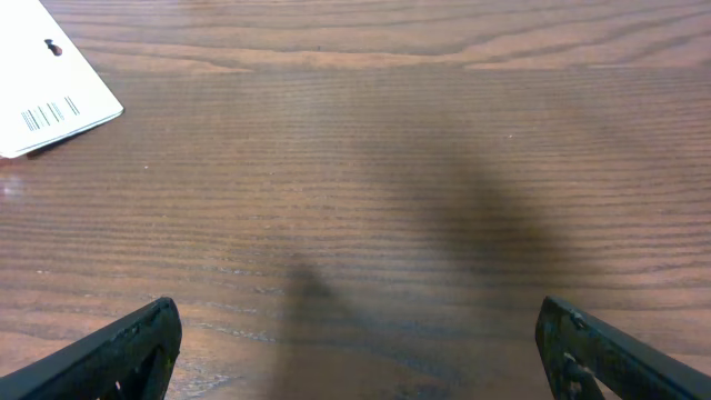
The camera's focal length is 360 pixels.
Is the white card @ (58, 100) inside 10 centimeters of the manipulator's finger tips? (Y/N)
N
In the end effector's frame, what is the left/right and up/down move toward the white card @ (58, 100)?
left by 18.8 centimeters / up by 3.4 centimeters
